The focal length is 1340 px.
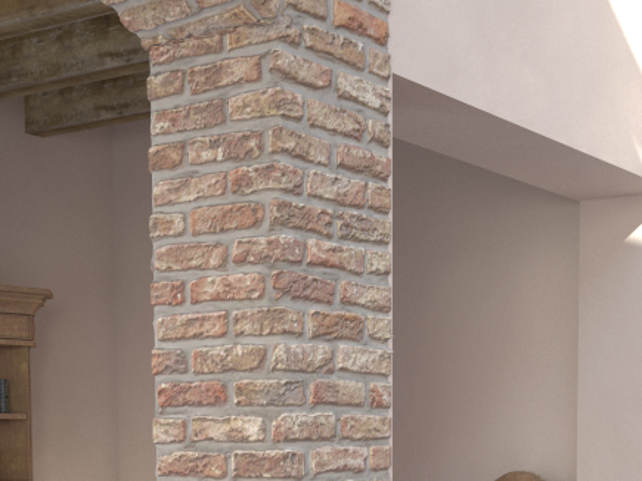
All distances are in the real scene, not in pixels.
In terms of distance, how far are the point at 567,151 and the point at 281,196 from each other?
1489 mm

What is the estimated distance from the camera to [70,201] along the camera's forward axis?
21.3 ft

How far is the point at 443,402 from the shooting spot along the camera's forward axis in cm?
546

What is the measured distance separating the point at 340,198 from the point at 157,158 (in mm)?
436

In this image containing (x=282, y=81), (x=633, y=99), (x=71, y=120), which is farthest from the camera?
(x=71, y=120)

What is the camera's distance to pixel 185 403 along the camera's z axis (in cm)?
316

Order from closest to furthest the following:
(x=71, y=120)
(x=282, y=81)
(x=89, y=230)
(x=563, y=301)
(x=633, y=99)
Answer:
(x=282, y=81) < (x=633, y=99) < (x=563, y=301) < (x=71, y=120) < (x=89, y=230)

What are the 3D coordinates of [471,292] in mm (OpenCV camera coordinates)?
(601, 205, 5440)

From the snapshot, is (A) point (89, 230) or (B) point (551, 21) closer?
(B) point (551, 21)

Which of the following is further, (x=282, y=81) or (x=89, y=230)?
(x=89, y=230)

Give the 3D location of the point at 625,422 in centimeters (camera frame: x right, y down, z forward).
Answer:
(111, 65, 485)

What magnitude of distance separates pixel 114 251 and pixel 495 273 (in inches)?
83.5

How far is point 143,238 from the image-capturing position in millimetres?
6581

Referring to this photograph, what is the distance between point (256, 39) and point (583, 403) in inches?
93.4

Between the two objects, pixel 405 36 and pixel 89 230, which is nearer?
pixel 405 36

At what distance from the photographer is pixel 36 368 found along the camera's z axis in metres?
6.22

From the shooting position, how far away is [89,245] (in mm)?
6568

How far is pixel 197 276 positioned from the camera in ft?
10.4

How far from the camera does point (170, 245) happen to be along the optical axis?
324cm

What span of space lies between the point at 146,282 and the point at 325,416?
3.55 metres

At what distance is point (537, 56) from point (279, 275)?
1407 millimetres

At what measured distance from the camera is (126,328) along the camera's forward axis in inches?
260

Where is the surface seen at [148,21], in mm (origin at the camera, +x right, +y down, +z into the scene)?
(-379, -469, 3252)
